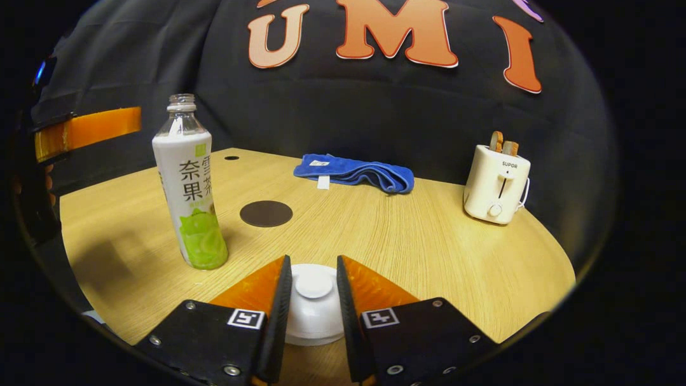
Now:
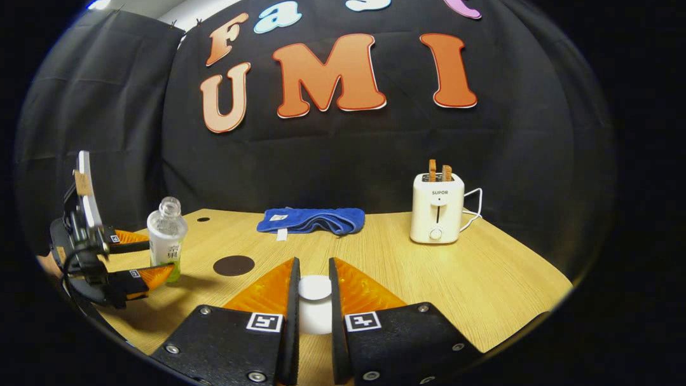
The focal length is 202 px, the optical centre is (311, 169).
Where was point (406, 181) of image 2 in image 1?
[465, 149]
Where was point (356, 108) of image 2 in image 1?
[425, 62]
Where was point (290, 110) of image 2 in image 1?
[351, 51]
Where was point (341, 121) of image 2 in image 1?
[407, 71]
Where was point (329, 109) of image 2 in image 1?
[396, 57]
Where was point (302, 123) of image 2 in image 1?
[363, 67]
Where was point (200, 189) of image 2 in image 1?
[233, 126]
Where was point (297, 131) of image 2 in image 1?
[356, 74]
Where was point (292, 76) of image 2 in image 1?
[357, 20]
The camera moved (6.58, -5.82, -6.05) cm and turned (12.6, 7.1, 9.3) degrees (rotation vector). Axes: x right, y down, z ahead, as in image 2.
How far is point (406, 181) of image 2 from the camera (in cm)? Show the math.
Same point in image 1: (465, 149)
Lens distortion: too large to triangulate
Depth by eye: about 54.1 cm
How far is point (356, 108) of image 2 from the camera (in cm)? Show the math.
Same point in image 1: (425, 62)
Lens distortion: too large to triangulate
Depth by eye: about 53.9 cm
